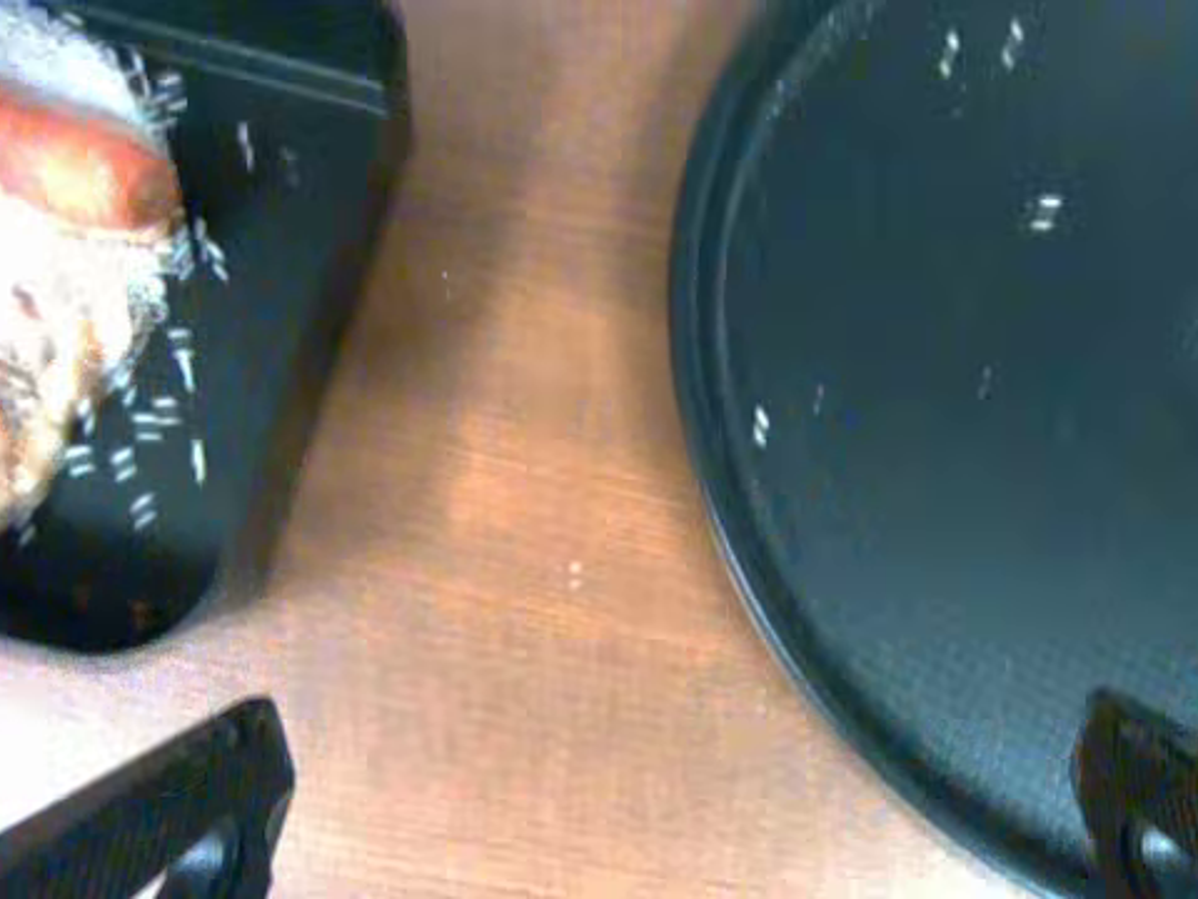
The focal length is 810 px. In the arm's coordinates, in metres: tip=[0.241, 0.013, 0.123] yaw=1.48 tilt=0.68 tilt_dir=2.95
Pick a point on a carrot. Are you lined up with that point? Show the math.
Carrot: pixel (38, 146)
Spot straight below the gripper: (644, 678)
Gap right in the picture: about -0.158 m
Gap up in the picture: about 0.131 m
Picture right, in the arm's axes = (cos(yaw), sin(yaw)) = (cos(1.48), sin(1.48)) = (0.091, 0.996)
Picture up, in the arm's axes = (-sin(yaw), cos(yaw)) = (-0.996, 0.091)
Move = gap right * picture right + gap up * picture up = -0.158 * (0.091, 0.996) + 0.131 * (-0.996, 0.091) = (-0.145, -0.145) m
Goal = tip + move = (0.241, 0.013) + (-0.145, -0.145) = (0.096, -0.132) m
Distance to move = sqrt((-0.145)^2 + (-0.145)^2) = 0.205 m
Lined up (within 0.02 m)? 0.205 >= 0.02, so no
